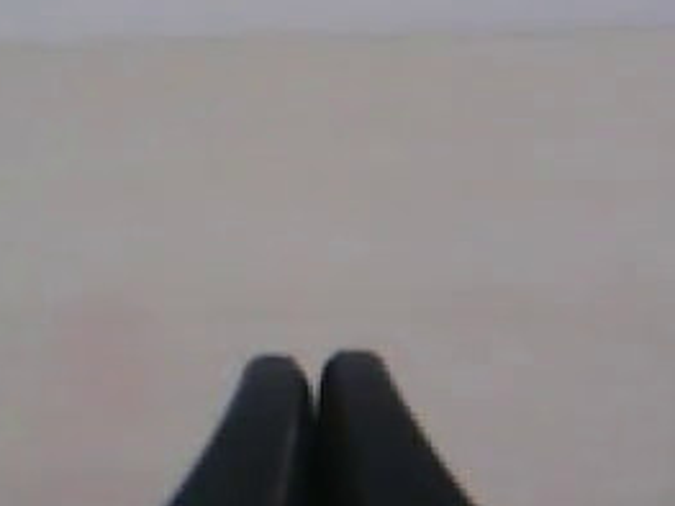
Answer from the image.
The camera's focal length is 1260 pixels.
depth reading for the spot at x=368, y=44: 685 mm
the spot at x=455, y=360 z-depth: 465 mm
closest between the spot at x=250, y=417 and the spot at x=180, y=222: The spot at x=250, y=417
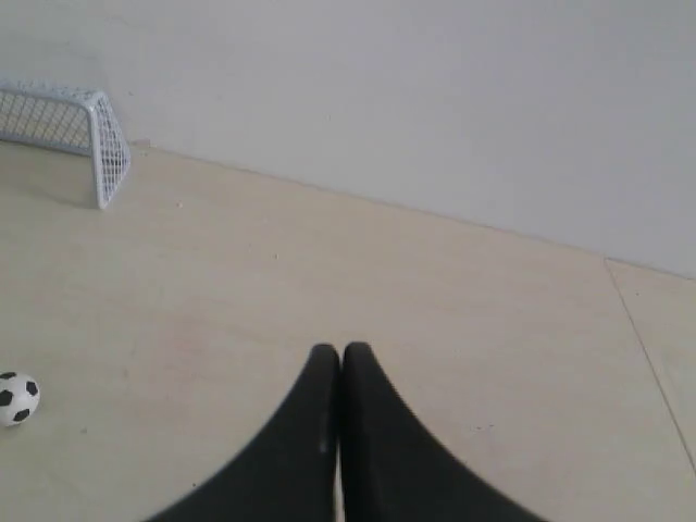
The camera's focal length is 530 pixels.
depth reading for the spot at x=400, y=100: 564 mm
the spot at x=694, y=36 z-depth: 488 mm
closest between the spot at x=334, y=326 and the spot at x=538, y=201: The spot at x=334, y=326
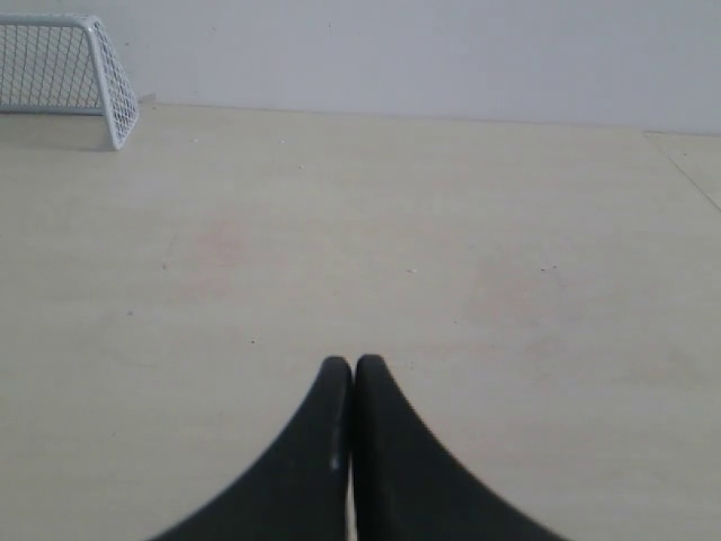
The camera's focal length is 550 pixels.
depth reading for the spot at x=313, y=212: 488 mm
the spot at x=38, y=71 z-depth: 596 mm
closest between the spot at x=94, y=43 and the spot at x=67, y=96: The spot at x=94, y=43
